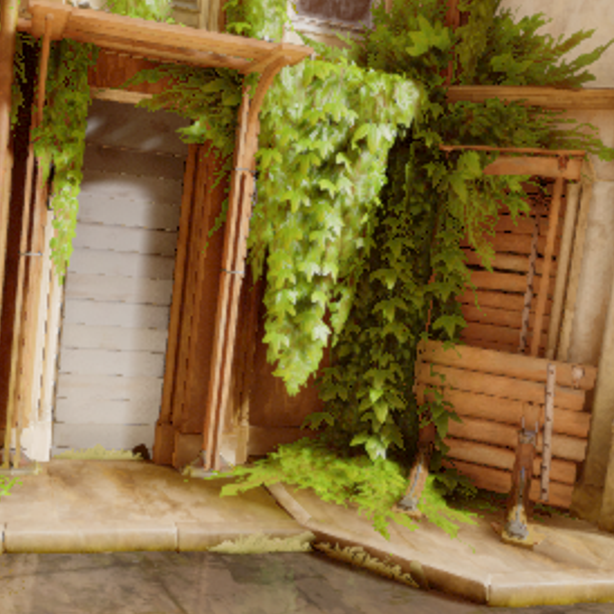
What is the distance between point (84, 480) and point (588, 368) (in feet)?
17.9

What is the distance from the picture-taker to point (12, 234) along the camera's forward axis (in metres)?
6.88

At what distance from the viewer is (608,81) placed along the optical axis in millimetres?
8211

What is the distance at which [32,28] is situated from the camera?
6.14 metres

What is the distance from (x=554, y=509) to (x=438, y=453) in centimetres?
131

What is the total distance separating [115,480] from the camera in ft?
23.8

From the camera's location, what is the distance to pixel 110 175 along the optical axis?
7441mm

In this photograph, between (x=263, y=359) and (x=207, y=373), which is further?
(x=263, y=359)

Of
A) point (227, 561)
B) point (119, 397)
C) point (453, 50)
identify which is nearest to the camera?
point (227, 561)

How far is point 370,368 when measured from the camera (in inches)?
333

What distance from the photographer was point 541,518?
8.03 meters

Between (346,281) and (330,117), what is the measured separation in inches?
76.8

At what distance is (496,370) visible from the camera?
8.49 metres

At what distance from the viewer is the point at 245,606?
560 centimetres

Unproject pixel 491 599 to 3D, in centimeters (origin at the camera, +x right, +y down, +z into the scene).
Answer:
(146, 239, 627)

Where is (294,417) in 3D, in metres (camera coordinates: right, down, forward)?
(-0.21, 1.34, 8.83)

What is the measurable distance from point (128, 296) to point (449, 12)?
4.89 m

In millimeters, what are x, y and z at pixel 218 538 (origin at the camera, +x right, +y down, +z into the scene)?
(-829, 2067, 6422)

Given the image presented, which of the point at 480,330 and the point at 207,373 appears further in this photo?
the point at 480,330

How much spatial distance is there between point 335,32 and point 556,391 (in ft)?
15.4

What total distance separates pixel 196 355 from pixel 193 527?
206cm

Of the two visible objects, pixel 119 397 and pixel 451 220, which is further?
pixel 451 220

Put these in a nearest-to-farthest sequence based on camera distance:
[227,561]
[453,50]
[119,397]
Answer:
[227,561] < [119,397] < [453,50]
